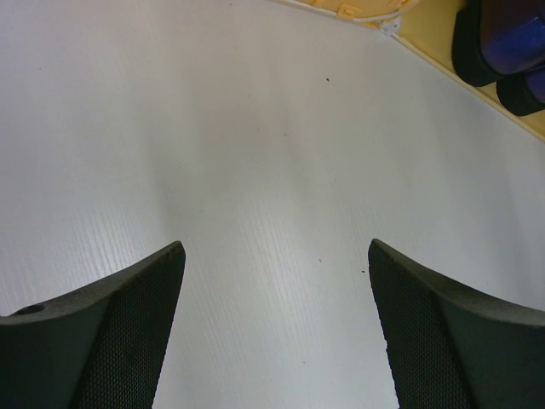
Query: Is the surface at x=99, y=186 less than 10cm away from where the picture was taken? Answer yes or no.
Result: no
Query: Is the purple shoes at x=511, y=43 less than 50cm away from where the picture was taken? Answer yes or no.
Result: yes
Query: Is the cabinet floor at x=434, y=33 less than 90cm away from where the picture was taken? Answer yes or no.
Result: yes
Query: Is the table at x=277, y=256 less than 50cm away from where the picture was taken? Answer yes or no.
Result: yes
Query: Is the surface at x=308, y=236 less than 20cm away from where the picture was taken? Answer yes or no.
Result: no
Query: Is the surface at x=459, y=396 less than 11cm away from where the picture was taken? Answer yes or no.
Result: yes
